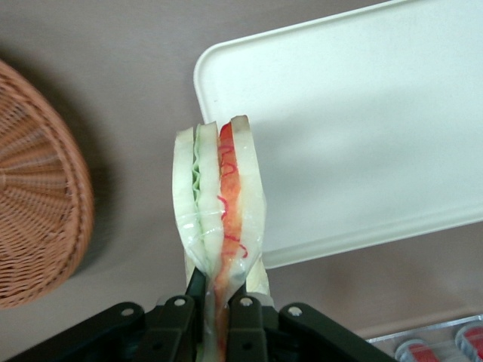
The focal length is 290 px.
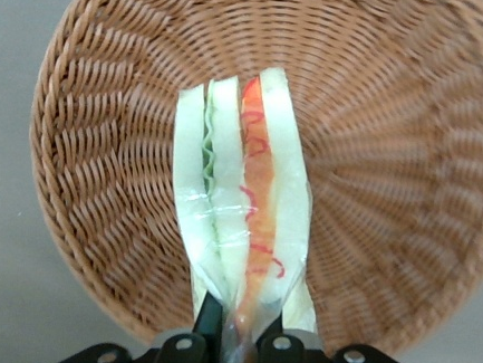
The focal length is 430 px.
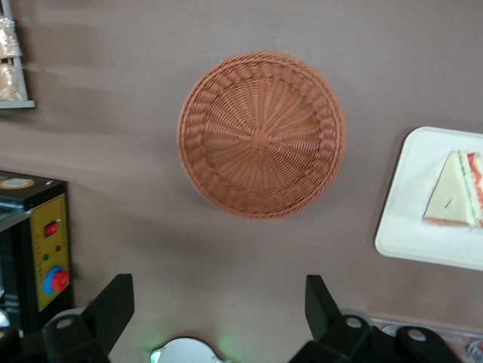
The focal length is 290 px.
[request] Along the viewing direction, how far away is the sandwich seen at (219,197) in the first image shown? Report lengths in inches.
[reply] It's 6.2 inches away.
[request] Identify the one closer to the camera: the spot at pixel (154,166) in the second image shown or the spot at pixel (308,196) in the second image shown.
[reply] That would be the spot at pixel (308,196) in the second image shown.
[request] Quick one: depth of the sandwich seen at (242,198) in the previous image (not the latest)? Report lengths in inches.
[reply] I'd say 6.3 inches.
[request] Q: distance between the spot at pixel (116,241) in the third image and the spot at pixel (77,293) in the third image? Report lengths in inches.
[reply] Roughly 7.4 inches in a straight line.
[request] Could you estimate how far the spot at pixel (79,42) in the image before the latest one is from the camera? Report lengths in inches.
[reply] Approximately 10.1 inches.
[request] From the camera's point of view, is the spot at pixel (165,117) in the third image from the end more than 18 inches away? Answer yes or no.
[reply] No
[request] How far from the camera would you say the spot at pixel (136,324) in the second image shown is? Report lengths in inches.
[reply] Somewhere near 11.5 inches.
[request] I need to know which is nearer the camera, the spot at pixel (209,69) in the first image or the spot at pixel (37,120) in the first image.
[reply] Closer: the spot at pixel (37,120) in the first image
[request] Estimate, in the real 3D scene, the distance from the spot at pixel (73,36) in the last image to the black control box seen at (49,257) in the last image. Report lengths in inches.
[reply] ~17.3 inches
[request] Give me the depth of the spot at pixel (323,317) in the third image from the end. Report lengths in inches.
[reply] About 4.2 inches from the camera.
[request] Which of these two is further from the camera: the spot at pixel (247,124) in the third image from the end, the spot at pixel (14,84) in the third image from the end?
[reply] That would be the spot at pixel (14,84) in the third image from the end.
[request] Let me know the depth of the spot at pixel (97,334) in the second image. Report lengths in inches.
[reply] Roughly 14.2 inches.
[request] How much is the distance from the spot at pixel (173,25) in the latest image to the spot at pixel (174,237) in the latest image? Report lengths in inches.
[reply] Best guess: 16.6 inches.
